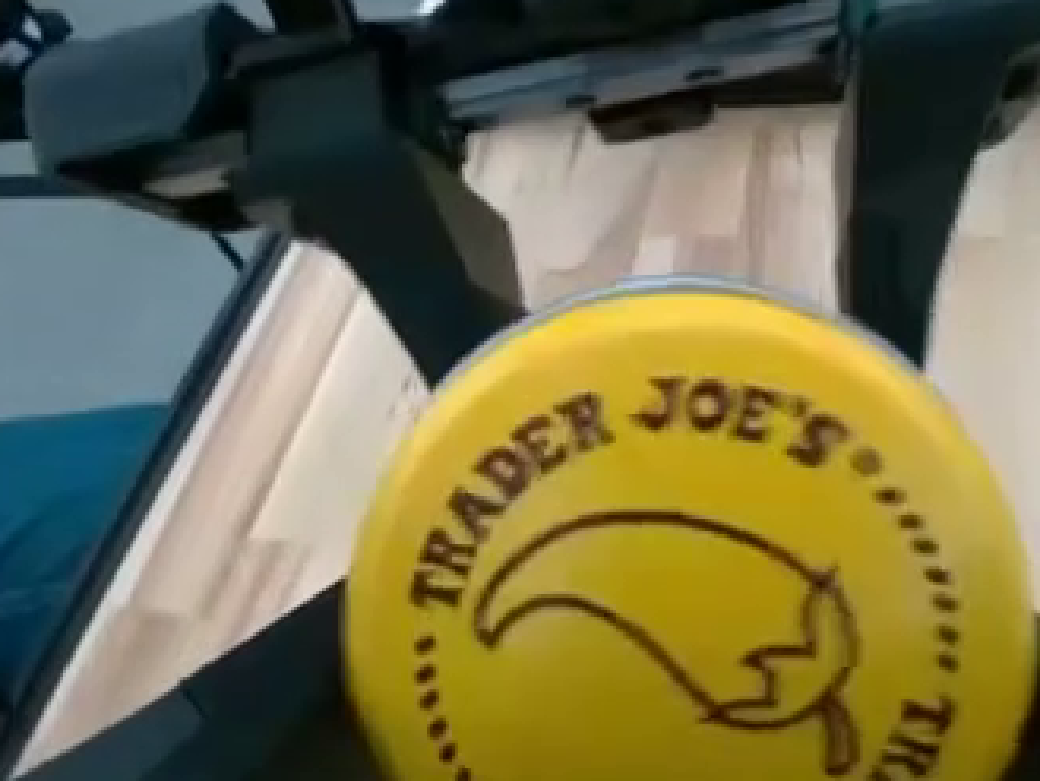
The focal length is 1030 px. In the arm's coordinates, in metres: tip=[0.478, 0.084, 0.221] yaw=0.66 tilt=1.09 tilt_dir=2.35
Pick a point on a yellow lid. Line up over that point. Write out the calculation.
Yellow lid: pixel (697, 627)
Spot straight below the gripper: (669, 610)
Offset right in the picture ≈ 0.006 m
Offset up in the picture ≈ -0.022 m
Picture right, in the arm's axes = (cos(yaw), sin(yaw)) = (cos(0.66), sin(0.66)) = (0.790, 0.613)
Picture up, in the arm's axes = (-sin(yaw), cos(yaw)) = (-0.613, 0.790)
Move = offset right × picture right + offset up × picture up = 0.006 × (0.790, 0.613) + (-0.022) × (-0.613, 0.790) = (0.018, -0.014) m
Target = tip + move = (0.478, 0.084) + (0.018, -0.014) = (0.496, 0.070) m
Length of the move = √(0.018² + (-0.014)²) = 0.023 m
Lined up already (within 0.02 m)? 0.023 ≥ 0.02, so no
